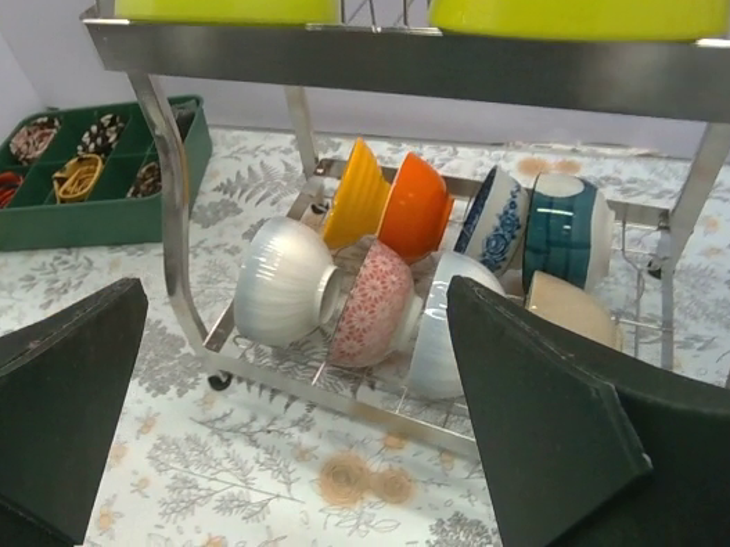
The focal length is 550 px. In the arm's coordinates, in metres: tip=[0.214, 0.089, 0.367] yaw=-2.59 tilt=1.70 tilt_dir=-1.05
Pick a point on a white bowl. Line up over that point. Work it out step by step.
White bowl: at (288, 280)
Where the gripper would land: below the picture
Gap right in the picture ≈ -0.051 m
Gap up in the picture ≈ 0.200 m
Picture right, in the arm's axes = (cos(yaw), sin(yaw)) = (cos(-2.59), sin(-2.59)) = (-0.852, -0.524)
Picture up, in the arm's axes = (-sin(yaw), cos(yaw)) = (0.524, -0.852)
Move = gap right · picture right + gap up · picture up = -0.051 · (-0.852, -0.524) + 0.200 · (0.524, -0.852) = (0.148, -0.144) m
Goal = tip + move = (0.214, 0.089) + (0.148, -0.144) = (0.362, -0.055) m
Length of the move = √(0.148² + (-0.144)²) = 0.206 m
Lined up already (within 0.02 m)? 0.206 ≥ 0.02, so no
